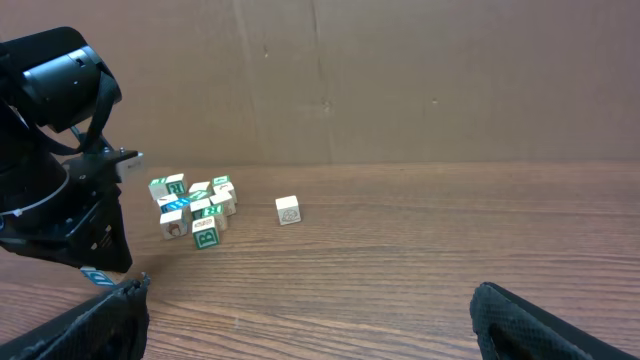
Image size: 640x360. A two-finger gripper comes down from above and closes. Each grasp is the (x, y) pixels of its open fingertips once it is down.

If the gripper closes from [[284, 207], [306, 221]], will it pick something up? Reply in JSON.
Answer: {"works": true}

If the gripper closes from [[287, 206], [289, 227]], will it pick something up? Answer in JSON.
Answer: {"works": true}

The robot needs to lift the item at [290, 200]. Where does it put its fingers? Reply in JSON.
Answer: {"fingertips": [[272, 219], [305, 212]]}

